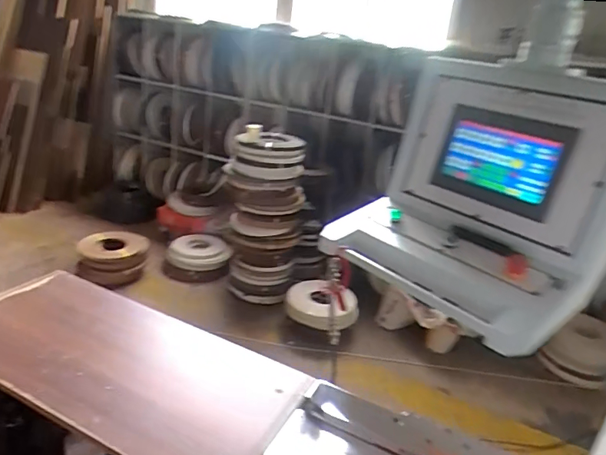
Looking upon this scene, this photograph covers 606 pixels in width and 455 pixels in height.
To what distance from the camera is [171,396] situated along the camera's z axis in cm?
89.8

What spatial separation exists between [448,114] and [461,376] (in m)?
1.83

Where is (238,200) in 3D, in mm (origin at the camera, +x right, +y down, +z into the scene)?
(-398, -168, 2835)

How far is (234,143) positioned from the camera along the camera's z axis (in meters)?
2.65

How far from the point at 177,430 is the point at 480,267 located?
64.9 centimetres

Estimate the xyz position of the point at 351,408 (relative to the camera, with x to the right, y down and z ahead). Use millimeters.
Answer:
(98, 367, 928)

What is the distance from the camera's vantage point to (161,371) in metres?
0.95

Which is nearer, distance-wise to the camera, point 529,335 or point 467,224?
point 529,335

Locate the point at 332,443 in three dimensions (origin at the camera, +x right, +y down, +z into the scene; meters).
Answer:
(0.056, 0.399, 0.846)

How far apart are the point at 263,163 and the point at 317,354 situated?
3.713ft

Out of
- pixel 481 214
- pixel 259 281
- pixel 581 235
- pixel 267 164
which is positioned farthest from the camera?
pixel 259 281

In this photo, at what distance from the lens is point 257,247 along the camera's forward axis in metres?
2.85

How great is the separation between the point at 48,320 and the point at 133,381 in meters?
0.33

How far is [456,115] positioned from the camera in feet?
3.51

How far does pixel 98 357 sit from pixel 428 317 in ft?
6.91

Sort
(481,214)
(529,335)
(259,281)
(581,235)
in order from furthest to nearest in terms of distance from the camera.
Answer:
(259,281), (481,214), (581,235), (529,335)

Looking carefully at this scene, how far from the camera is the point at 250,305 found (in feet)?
9.48

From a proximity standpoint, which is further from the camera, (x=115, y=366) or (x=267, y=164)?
(x=267, y=164)

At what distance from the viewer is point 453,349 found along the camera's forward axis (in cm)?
275.8

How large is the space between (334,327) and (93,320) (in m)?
1.65

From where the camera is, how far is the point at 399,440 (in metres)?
0.85

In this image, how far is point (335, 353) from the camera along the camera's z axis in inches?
101.95

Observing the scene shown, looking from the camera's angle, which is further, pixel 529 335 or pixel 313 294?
pixel 313 294
